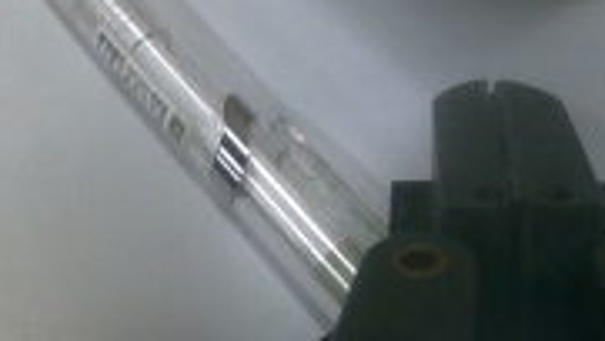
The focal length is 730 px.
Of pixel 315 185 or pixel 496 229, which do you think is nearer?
pixel 496 229

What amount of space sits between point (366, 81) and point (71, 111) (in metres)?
0.047

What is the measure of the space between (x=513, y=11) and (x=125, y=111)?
67mm

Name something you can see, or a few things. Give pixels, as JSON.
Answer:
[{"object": "clear pen", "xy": [155, 78]}]

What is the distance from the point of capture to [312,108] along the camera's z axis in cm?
11.9

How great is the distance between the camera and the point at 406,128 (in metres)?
0.116

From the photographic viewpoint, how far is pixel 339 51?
12.2 cm

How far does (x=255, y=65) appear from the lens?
123 mm

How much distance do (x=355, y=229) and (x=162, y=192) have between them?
3.9 centimetres

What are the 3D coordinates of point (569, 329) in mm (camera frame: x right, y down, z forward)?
(28, 16, 73)

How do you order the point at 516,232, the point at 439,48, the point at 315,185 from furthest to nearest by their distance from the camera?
the point at 439,48
the point at 315,185
the point at 516,232

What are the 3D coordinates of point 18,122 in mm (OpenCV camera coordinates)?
(-44, -8, 125)

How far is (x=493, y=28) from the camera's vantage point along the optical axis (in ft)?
0.393

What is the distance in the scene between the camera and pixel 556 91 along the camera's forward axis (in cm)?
11.4

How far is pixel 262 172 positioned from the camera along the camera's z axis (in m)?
0.106

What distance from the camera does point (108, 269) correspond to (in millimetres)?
114

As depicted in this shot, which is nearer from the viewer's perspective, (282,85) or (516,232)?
(516,232)

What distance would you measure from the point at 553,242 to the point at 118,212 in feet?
0.227
